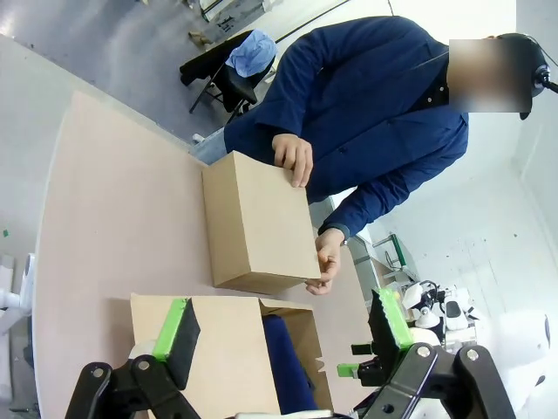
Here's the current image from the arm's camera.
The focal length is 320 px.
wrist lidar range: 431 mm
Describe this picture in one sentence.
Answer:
A person in a dark blue jacket and black cap holds a cardboard box on a table, with an open box containing something dark blue nearby and black-and-green gripper jaws at the edge of the frame.
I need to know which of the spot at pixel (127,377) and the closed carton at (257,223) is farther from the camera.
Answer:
The closed carton at (257,223).
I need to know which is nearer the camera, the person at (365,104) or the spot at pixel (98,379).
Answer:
The spot at pixel (98,379).
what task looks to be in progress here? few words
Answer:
handling or packing cardboard boxes
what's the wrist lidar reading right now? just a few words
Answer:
431 mm
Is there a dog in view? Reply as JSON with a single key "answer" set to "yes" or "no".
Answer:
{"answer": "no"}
